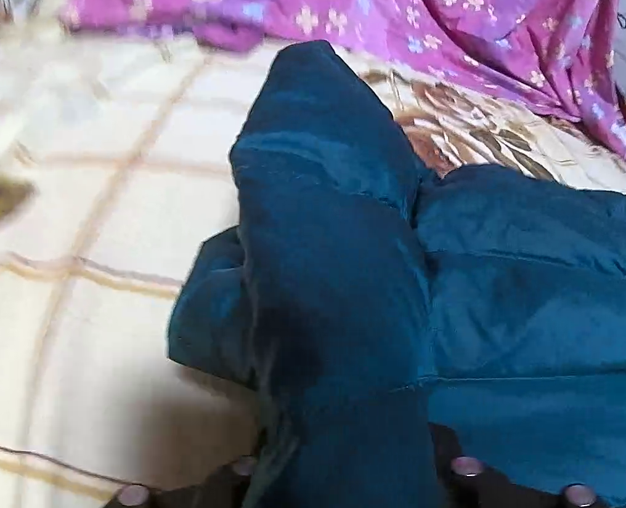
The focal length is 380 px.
What distance is point (298, 248) from the camera at?
(A) 11.2 cm
(B) 5.5 cm
A
Length of the straight line joining point (164, 346) and point (586, 72)?
(A) 61.0 cm
(B) 36.2 cm
(C) 102.7 cm
(D) 21.5 cm
C
At what distance from the camera does point (334, 396) appear?
(A) 5.9 cm
(B) 4.1 cm
(C) 8.4 cm
(D) 2.9 cm
C
Camera distance of point (586, 72)?
(A) 310.4 cm
(B) 68.2 cm
(C) 145.5 cm
B
